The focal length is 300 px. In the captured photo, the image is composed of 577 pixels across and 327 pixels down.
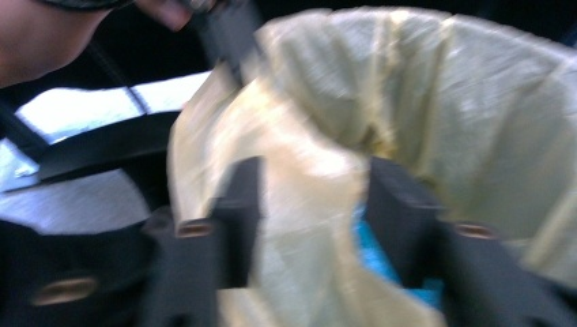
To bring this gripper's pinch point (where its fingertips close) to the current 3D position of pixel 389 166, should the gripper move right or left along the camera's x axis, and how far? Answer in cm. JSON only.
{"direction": "right", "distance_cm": 2.4}

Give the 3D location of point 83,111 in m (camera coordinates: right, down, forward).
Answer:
(-1.104, -0.281, 1.587)

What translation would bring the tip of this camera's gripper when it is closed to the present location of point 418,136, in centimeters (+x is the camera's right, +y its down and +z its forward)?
(11.3, -3.1, 16.4)

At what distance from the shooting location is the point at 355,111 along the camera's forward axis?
27.6 centimetres

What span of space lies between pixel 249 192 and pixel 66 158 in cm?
52.7

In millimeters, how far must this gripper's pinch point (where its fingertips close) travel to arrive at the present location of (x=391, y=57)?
189

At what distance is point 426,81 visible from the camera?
0.247 meters

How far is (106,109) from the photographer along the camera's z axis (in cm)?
158.3

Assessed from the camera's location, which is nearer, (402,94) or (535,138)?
(535,138)

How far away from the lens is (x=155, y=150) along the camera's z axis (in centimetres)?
47.1

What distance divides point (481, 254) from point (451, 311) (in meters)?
0.015

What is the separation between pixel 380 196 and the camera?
8.6 cm

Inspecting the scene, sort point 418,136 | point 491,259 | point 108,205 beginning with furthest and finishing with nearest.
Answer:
point 108,205 > point 418,136 > point 491,259

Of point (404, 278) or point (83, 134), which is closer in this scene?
point (404, 278)

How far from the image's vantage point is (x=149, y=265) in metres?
0.412

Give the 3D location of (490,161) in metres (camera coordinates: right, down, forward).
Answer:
(0.157, -0.001, 0.228)

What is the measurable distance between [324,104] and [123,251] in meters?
0.358

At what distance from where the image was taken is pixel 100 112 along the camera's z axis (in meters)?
1.577

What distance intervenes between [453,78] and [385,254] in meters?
0.208

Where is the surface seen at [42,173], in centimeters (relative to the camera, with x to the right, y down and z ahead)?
(-38.6, 1.7, 46.2)

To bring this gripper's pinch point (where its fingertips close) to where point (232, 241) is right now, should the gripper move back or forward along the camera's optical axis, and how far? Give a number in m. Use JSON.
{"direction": "back", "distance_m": 0.038}

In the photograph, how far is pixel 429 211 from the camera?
0.071 meters

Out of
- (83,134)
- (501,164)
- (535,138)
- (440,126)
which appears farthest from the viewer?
(83,134)

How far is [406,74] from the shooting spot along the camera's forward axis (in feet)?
0.845

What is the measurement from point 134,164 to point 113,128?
0.247 feet

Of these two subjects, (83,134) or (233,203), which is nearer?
(233,203)

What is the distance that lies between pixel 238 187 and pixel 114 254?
0.427m
